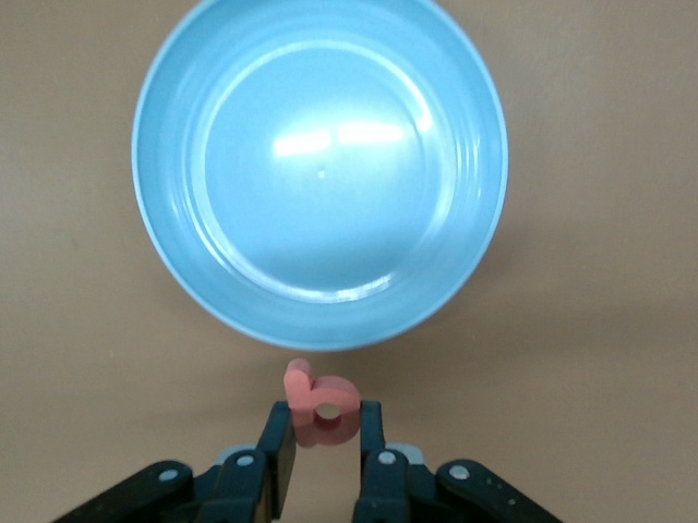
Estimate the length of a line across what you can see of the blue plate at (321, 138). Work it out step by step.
Physical span ≈ 19.4 cm
Opposite edges: (134, 175), (505, 175)
Apparent span = 505 - 134 = 371 px
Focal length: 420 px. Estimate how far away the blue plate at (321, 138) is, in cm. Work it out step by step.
Depth = focal length × physical span / apparent span = 420 × 19.4 / 371 = 22.0 cm
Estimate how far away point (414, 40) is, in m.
0.218
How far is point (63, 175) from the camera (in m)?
0.251
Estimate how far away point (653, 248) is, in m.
0.242
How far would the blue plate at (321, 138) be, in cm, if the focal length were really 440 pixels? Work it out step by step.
Depth = focal length × physical span / apparent span = 440 × 19.4 / 371 = 23.0 cm
